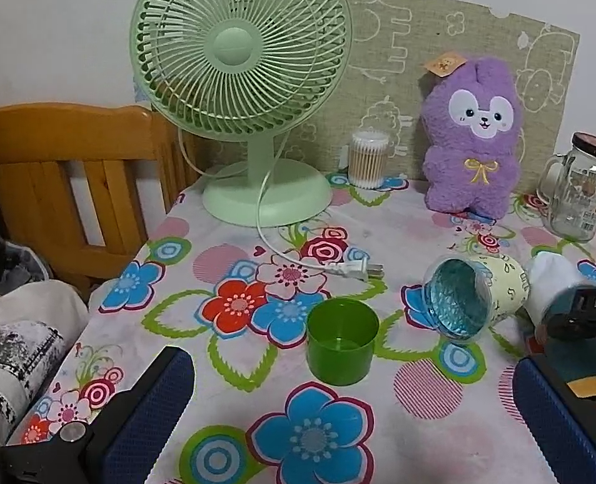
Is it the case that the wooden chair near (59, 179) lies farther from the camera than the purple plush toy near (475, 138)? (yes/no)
Yes.
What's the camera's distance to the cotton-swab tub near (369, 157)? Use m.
~0.520 meters.
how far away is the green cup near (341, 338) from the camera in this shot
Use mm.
~294 millimeters.
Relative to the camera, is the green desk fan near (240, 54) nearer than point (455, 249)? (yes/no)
Yes.
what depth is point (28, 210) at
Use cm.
~68.1 centimeters.
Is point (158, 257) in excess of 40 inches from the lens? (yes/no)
No.
